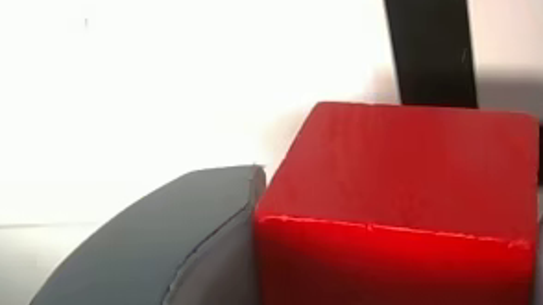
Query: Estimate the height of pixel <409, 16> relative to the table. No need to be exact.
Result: Its height is 0 mm.
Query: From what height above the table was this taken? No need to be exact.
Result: It's 163 mm up.
